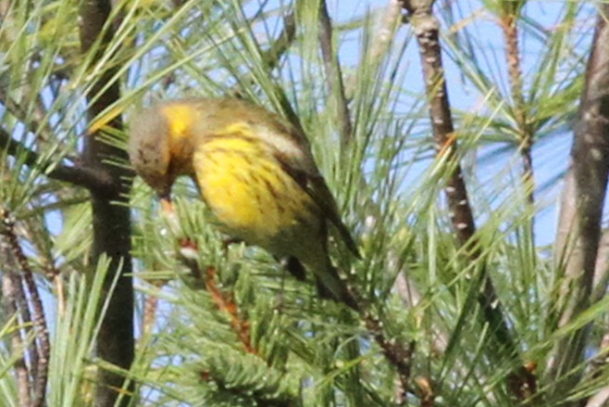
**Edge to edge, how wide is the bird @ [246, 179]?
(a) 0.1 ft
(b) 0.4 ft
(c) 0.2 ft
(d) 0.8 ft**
(c) 0.2 ft

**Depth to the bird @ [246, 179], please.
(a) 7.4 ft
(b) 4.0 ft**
(b) 4.0 ft

